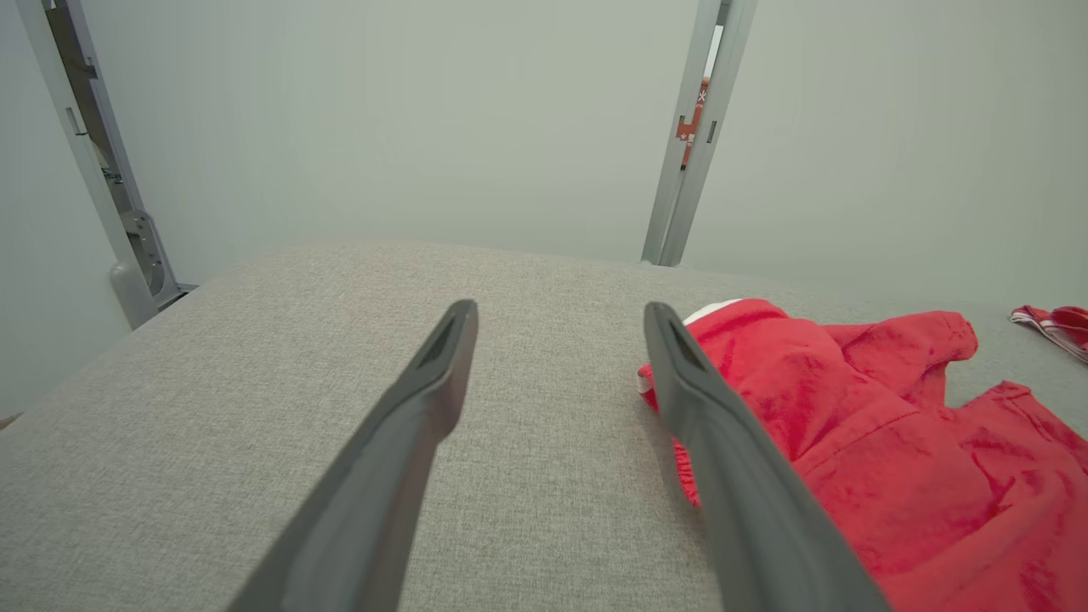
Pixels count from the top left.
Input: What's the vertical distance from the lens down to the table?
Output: roughly 0.202 metres
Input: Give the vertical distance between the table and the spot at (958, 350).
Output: roughly 0.035 metres
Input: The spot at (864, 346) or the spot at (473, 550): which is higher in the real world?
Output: the spot at (864, 346)
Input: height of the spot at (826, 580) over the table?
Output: roughly 0.148 metres
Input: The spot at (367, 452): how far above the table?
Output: roughly 0.144 metres
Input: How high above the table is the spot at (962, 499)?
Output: roughly 0.015 metres
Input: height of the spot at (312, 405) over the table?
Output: roughly 0.000 metres
